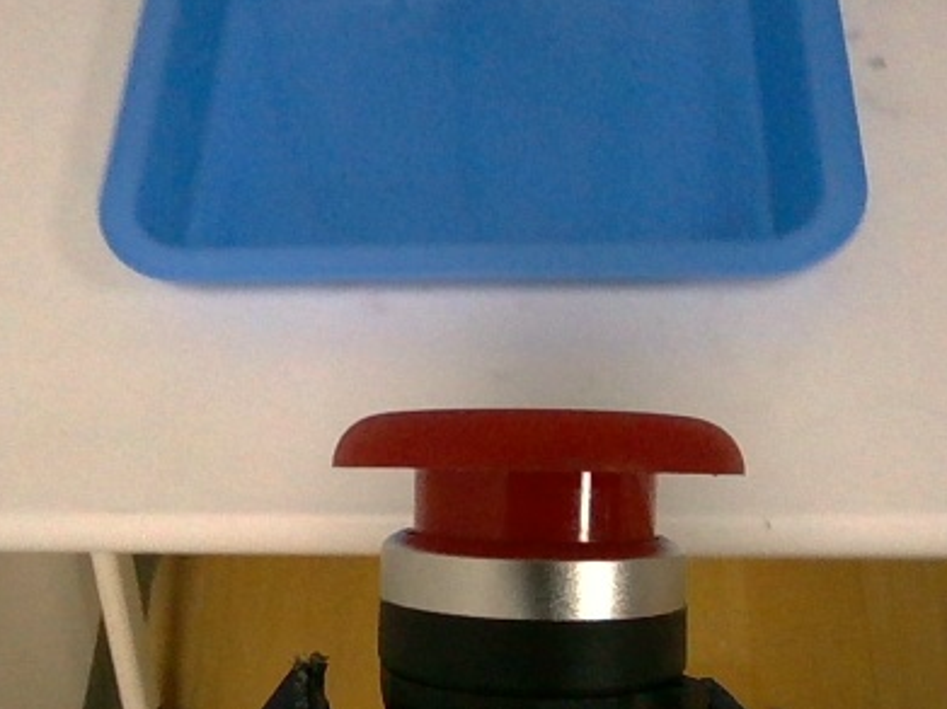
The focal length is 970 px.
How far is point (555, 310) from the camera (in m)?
0.34
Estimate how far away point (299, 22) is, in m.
0.41
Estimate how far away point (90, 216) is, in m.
0.38
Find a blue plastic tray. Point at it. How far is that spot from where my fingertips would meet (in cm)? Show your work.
Where the fingertips would meet: pixel (490, 672), depth: about 10.2 cm
Blue plastic tray: pixel (609, 98), depth: about 37.9 cm
Ahead = object depth - fingertip depth = 37.9 - 10.2 = 27.7 cm
Right of the fingertips: about 7.1 cm
Down from the fingertips: about -16.7 cm
Distance = sqrt(ahead^2 + right^2 + down^2) = sqrt(27.7^2 + 7.1^2 + (-16.7)^2) = 33.1 cm
